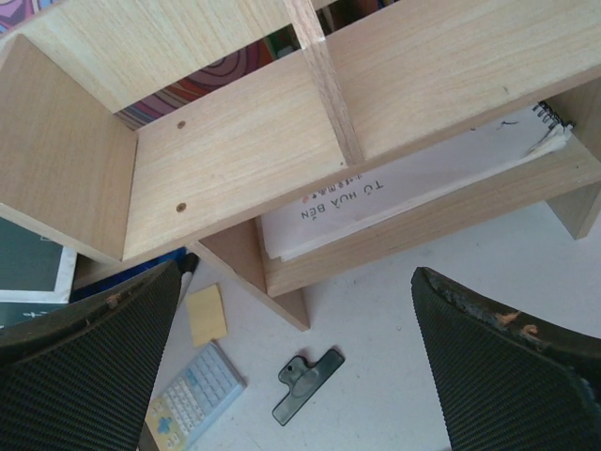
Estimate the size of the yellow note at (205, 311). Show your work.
True span ≈ 7.5 cm
Edge pixels: (200, 290), (212, 340)
Apparent span = √((212 − 200)² + (340 − 290)²) = 51 px
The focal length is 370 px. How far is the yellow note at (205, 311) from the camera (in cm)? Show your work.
Distance = focal length × true span ÷ apparent span = 370 × 7.5 ÷ 51 = 54.4 cm
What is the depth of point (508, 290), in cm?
39.8
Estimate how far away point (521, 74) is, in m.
0.223
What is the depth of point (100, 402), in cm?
9.2
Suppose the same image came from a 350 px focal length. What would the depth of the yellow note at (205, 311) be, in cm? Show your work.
Distance = focal length × true span ÷ apparent span = 350 × 7.5 ÷ 51 = 51.5 cm
